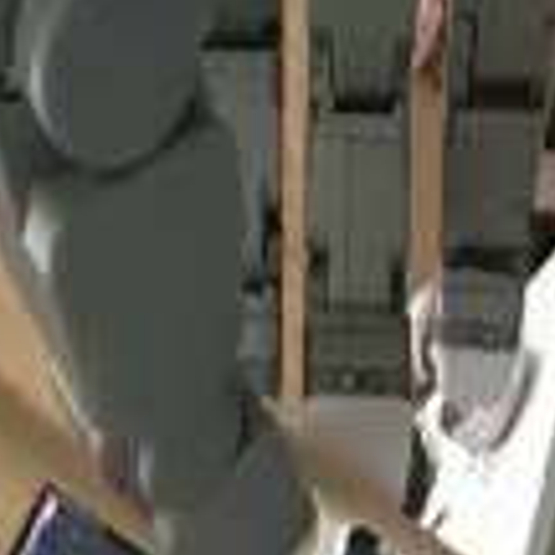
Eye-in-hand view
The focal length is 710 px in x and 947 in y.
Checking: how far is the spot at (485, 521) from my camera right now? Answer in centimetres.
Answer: ~62.5 cm.
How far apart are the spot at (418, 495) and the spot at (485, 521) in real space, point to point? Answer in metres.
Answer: ~0.224 m.
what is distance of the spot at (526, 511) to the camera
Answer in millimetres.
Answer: ~548 mm.
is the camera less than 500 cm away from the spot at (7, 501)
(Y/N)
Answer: Y.
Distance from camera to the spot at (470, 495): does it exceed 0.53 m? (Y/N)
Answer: Y.
